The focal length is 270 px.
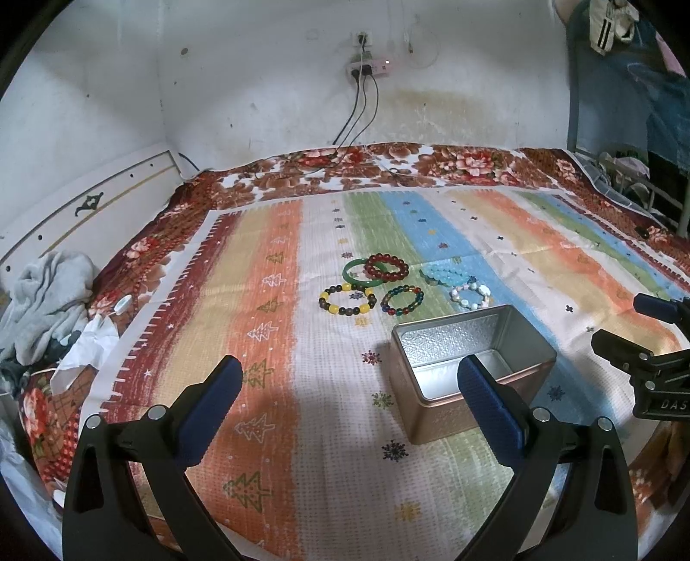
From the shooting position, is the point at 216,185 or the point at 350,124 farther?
the point at 350,124

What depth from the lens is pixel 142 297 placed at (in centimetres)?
41.6

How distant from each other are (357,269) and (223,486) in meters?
0.37

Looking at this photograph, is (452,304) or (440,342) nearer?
(440,342)

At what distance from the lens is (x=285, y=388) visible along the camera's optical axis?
0.862 feet

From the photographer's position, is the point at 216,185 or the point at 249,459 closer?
the point at 249,459

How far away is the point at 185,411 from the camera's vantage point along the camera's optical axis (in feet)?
0.21

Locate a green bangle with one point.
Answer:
(355,273)

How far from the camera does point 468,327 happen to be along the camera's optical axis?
0.861ft

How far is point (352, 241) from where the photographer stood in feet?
1.75

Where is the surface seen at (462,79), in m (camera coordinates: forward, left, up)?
(0.877, -0.529, 0.962)

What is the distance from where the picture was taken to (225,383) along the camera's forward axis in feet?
0.29

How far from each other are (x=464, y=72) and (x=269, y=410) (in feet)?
4.66

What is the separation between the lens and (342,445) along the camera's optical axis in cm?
20.8

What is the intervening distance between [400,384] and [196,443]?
0.19m

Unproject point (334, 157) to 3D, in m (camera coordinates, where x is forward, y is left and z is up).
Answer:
(1.045, 0.066, 0.548)

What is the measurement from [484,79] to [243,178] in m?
1.22

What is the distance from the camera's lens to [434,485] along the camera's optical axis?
169mm
